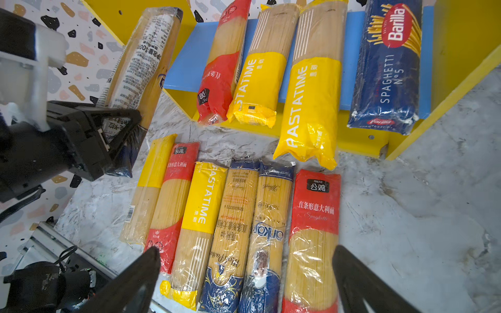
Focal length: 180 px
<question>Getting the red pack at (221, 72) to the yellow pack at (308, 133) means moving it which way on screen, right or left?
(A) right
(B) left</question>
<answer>(A)</answer>
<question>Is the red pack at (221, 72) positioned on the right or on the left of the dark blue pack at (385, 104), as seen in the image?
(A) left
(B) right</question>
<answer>(A)</answer>
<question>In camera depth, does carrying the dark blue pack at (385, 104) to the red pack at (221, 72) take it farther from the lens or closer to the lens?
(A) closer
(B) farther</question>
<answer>(B)</answer>
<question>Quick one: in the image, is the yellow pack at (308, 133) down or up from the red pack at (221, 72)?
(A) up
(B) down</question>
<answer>(B)</answer>
